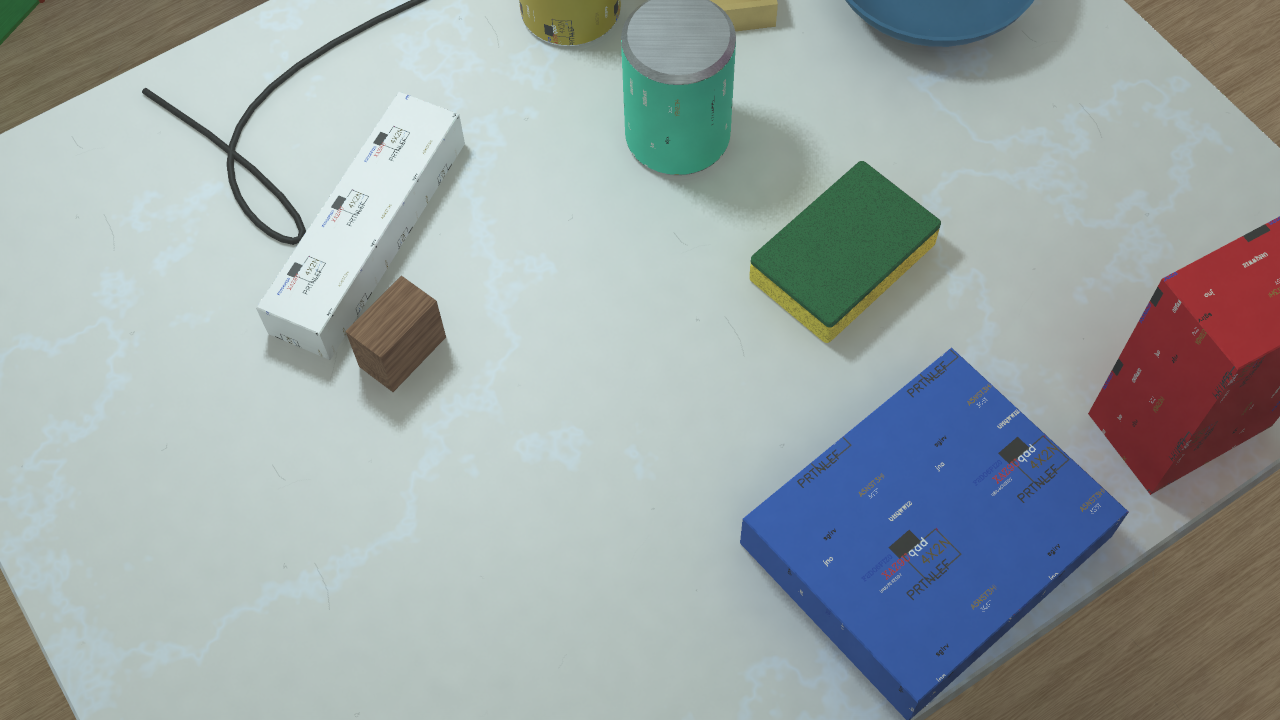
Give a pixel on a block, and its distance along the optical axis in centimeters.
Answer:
(396, 333), 97.7 centimeters

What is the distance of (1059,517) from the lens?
92.0cm

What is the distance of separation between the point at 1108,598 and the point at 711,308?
3.223 ft

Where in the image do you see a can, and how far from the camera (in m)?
[678,84], 0.992 m

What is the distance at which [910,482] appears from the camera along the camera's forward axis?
0.932 meters

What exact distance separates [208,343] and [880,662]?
0.481 meters

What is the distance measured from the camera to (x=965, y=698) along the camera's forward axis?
177.3 centimetres

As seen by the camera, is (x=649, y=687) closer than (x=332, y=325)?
Yes

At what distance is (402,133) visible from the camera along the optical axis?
3.486 ft

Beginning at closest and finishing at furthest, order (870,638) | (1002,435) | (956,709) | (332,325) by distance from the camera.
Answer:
(870,638)
(1002,435)
(332,325)
(956,709)

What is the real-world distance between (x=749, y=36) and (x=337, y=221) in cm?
33.3

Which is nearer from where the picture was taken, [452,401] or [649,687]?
[649,687]

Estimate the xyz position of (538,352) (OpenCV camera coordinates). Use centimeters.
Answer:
(-6.6, -0.5, 102.4)

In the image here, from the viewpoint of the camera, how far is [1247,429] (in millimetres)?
959

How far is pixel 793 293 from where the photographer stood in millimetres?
1009

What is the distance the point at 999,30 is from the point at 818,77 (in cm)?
13.0

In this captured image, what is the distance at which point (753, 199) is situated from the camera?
42.37 inches

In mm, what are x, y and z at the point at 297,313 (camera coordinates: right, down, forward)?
(-218, -30, 999)

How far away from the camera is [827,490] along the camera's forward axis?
3.052 feet
